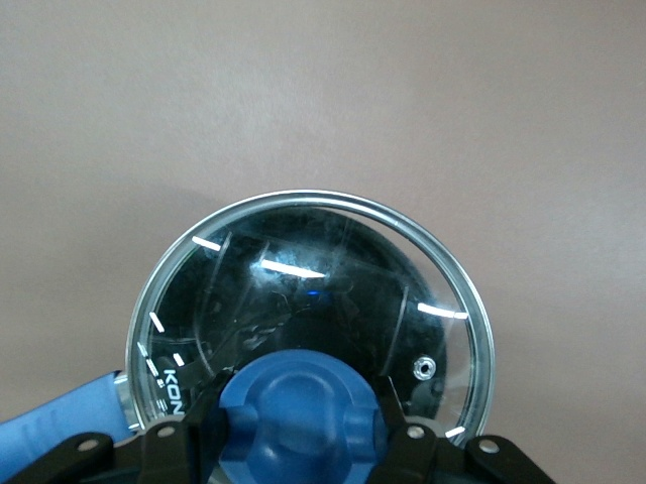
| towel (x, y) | Towel not visible |
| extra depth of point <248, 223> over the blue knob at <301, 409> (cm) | 4.8 |
